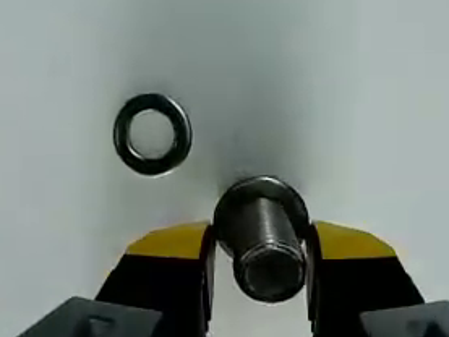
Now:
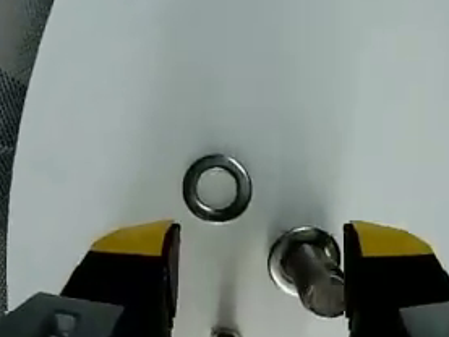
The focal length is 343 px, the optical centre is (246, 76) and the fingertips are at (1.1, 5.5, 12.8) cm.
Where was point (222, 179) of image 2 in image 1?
[157, 122]
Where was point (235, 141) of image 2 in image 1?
[170, 75]
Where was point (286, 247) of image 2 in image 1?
[237, 202]
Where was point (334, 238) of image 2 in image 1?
[299, 194]
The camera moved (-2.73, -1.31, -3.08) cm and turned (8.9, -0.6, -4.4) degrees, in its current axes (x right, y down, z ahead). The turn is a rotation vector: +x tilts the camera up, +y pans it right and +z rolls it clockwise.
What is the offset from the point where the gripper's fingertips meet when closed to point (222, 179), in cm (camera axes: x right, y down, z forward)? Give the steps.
Same point in image 1: (157, 122)
Lens distortion: small
Without the rotation = (157, 122) rotated by (-8.9, 0.6, 4.4) degrees = (153, 170)
Shift in x = 153 − 222 = -69 px
Pixels from centre = 153 − 246 = -93 px
Depth = (focal length × move right − pixels from centre × move ahead) ÷ shift = (343 × (-2.73) − (-93) × (-3.08)) ÷ (-69) = (-936.39 − 286.44) ÷ (-69) = -1222.83 ÷ (-69) = 17.7 cm
Right of the camera ≈ -1.3 cm
Down from the camera ≈ 5.5 cm
Offset = (right, down, depth) − fingertips = (-1.3, 5.5, 17.7) − (1.1, 5.5, 12.8) = (-2.4, 0.0, 4.9) cm
Is that point where the fingertips would close? no
